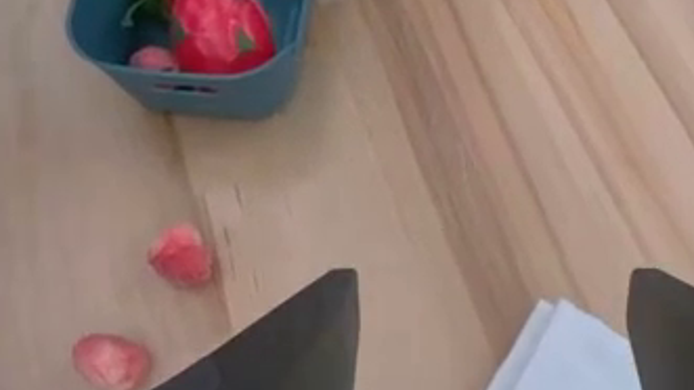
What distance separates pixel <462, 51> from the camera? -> 37.5cm
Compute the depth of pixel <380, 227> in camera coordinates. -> 34.0cm
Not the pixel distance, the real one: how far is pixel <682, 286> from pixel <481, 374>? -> 22.9cm
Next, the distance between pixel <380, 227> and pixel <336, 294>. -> 24.6cm
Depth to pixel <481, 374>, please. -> 31.0cm
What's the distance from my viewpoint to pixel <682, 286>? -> 9.2cm
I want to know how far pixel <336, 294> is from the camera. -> 9.5cm
